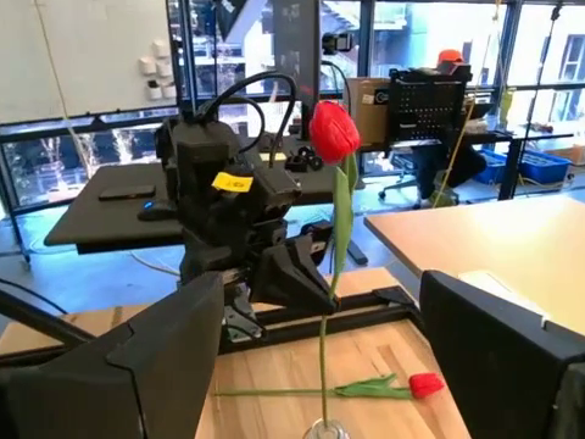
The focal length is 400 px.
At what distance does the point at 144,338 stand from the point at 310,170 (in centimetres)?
105.8

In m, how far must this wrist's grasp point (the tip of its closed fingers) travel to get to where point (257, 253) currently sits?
0.247

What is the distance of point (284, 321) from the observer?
715mm

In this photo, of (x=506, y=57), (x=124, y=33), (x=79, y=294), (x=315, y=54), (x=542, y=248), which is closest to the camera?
(x=315, y=54)

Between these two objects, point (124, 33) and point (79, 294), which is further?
point (124, 33)

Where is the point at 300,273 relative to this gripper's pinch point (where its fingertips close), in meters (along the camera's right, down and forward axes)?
(-0.003, 0.029, 0.237)

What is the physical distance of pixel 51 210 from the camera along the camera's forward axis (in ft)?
9.797

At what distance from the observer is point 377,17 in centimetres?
347.3

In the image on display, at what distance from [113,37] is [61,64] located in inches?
14.52

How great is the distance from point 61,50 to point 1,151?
80.7 cm

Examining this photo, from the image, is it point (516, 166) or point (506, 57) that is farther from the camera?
point (506, 57)

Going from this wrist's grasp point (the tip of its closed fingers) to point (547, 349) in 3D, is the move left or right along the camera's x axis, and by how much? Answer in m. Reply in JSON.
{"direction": "right", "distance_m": 0.032}

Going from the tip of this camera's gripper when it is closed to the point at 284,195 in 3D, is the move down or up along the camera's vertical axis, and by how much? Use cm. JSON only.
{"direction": "up", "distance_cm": 4.0}

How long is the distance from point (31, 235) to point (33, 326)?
8.718 feet

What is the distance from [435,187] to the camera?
120.39 inches

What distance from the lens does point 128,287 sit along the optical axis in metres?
2.295

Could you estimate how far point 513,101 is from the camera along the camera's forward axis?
2.851 m

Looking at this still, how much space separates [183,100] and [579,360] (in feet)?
10.175

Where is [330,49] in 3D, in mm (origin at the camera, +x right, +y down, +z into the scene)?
(113, -503, 1170)

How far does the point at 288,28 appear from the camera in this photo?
109.1cm

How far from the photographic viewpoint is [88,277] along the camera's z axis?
7.830 ft

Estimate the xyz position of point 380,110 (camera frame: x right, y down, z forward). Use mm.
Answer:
(518, -639, 2321)

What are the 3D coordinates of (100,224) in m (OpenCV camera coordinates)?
(-0.472, 0.014, 0.965)

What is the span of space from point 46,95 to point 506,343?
117.34 inches

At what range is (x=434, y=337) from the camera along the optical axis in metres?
0.098

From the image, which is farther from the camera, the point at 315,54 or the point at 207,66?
the point at 207,66

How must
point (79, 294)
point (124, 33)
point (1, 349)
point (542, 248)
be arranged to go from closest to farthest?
point (1, 349) < point (542, 248) < point (79, 294) < point (124, 33)
